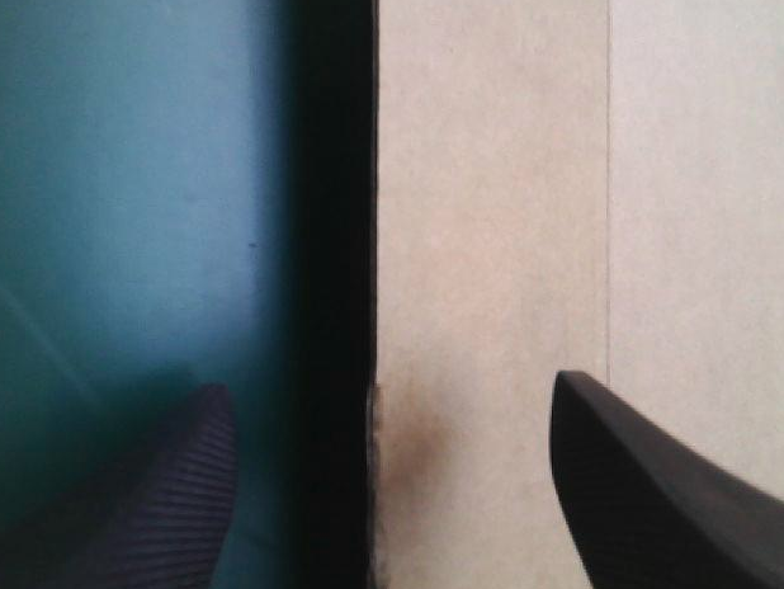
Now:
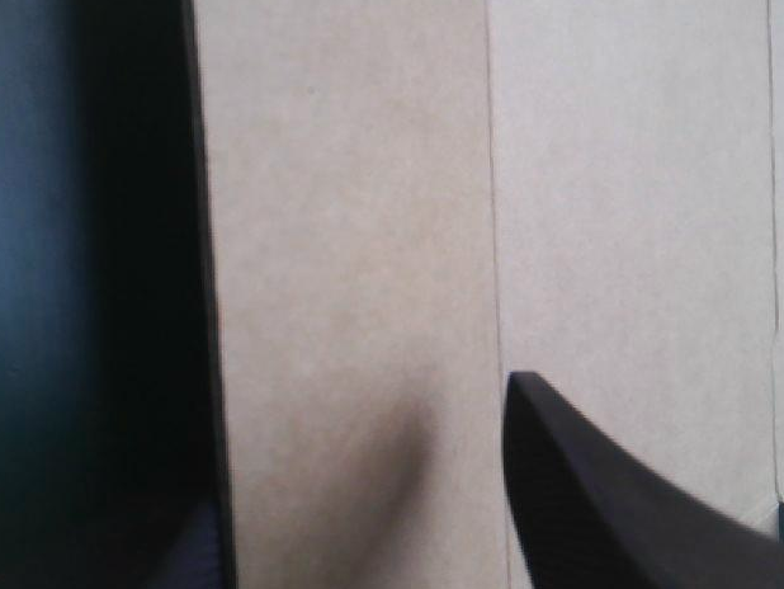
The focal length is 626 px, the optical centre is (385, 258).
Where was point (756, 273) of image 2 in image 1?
out of view
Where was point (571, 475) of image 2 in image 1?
on the gripper
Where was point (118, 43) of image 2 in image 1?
[314, 25]
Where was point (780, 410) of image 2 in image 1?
out of view
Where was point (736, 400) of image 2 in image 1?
out of view
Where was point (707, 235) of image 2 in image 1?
out of view
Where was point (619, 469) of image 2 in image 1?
on the gripper
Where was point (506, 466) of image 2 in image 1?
on the gripper
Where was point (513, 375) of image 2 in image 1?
on the gripper
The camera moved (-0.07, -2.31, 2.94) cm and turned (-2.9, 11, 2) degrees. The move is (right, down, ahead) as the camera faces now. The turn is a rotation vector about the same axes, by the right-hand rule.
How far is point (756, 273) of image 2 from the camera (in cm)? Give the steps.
Match in image 1: out of view, so can't triangulate
Estimated depth ~ 25.0 cm
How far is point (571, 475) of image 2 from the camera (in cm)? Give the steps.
Match in image 1: it moves with the camera, so can't triangulate
Estimated depth ~ 8.3 cm
